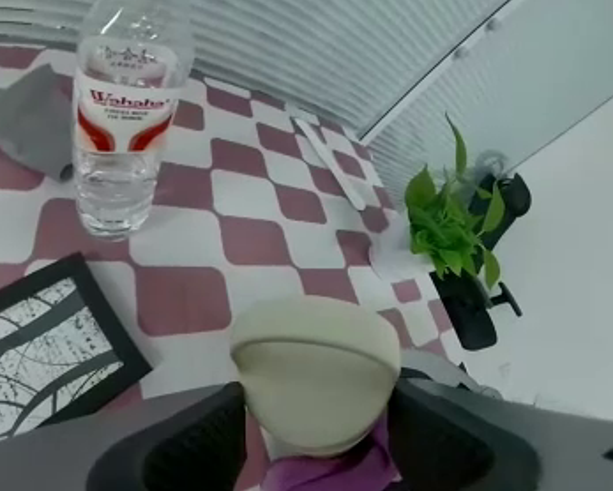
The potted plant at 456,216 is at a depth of 35 cm.
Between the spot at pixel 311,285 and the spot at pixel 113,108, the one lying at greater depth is the spot at pixel 311,285.
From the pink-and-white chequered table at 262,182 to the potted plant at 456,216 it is 28 cm.
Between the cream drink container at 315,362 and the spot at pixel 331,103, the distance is 65 cm.
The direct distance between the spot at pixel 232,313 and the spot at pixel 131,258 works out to 11 cm.
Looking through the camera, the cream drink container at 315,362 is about 8 cm away.
